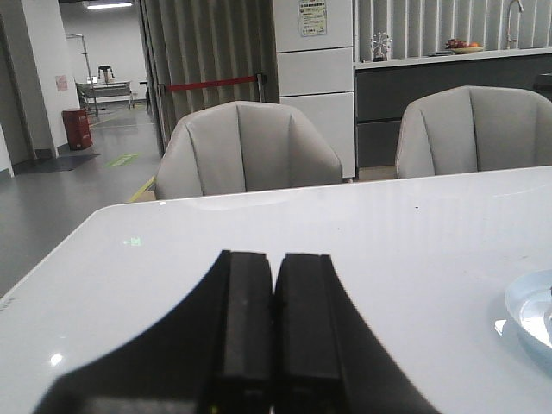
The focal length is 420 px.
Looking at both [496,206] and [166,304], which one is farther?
[496,206]

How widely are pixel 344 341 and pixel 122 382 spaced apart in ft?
0.13

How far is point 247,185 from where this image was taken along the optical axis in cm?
119.6

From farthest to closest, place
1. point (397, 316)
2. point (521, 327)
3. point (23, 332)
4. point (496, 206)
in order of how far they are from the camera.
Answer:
point (496, 206)
point (23, 332)
point (397, 316)
point (521, 327)

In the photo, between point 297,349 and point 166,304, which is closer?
point 297,349

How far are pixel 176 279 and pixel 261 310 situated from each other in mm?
506

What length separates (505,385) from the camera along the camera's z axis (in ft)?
1.14

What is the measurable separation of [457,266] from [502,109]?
2.349 ft

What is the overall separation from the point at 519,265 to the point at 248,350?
1.807ft

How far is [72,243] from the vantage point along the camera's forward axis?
28.43 inches

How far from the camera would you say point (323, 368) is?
74 millimetres

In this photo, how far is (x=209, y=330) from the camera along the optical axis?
0.08m

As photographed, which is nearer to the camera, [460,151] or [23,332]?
[23,332]

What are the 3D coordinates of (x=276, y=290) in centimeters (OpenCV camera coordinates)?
(0.0, 2.6, 10.7)

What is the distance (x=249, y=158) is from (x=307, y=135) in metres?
0.17

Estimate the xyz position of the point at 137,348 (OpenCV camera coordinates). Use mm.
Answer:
(-24, 28, 73)

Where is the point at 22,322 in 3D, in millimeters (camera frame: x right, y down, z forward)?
(-298, 158, 500)

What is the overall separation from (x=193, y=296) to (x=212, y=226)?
66.4 cm

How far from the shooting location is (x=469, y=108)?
44.04 inches

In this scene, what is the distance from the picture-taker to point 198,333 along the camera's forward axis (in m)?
0.08

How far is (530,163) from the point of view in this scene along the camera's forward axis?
41.54 inches

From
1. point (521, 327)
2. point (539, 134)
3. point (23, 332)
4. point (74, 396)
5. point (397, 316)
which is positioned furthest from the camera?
point (539, 134)

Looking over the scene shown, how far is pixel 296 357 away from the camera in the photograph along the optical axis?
76mm
